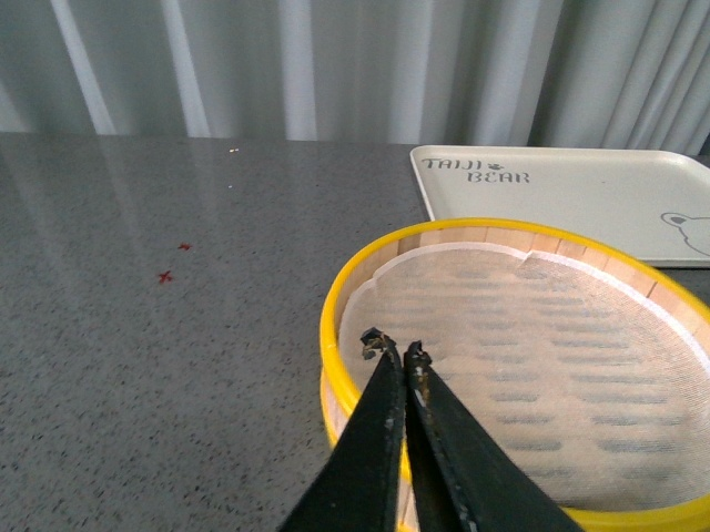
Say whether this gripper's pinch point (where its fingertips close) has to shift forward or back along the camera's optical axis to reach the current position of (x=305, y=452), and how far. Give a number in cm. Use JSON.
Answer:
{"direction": "forward", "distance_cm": 14.1}

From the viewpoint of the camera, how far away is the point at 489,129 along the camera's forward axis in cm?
64.8

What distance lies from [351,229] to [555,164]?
0.35 metres

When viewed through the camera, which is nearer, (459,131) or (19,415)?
(19,415)

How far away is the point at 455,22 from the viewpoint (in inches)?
22.11

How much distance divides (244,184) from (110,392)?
32.0 centimetres

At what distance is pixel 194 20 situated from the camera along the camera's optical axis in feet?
1.82

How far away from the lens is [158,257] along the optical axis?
0.40 metres

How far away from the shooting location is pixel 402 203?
0.50m

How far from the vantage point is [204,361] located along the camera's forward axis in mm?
295

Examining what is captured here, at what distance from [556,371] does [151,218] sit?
0.40m

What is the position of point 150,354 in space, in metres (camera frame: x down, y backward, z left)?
(0.055, -0.299, 0.139)

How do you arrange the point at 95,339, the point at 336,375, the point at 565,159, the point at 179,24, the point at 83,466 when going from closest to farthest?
the point at 336,375 < the point at 83,466 < the point at 95,339 < the point at 179,24 < the point at 565,159

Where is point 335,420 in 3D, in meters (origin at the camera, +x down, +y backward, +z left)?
(0.073, -0.217, 0.009)

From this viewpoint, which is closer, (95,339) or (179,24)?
(95,339)

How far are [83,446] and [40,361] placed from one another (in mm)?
85

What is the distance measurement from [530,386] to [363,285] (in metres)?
0.12

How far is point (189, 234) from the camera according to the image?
43.3 cm

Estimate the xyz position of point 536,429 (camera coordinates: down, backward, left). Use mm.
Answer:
(81, -227, -94)

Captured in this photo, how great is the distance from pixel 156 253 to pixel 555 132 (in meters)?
0.58

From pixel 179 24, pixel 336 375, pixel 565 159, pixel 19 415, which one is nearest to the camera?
pixel 336 375

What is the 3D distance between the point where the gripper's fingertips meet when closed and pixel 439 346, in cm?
18.1

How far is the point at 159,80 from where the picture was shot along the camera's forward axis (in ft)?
2.04

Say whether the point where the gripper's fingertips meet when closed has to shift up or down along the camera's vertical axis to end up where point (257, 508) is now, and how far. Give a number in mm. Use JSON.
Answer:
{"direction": "down", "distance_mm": 95}

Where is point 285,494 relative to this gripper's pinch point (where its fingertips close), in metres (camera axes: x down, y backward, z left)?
(0.091, -0.121, 0.044)

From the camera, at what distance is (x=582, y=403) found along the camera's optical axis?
24.1cm

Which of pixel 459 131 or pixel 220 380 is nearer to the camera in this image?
pixel 220 380
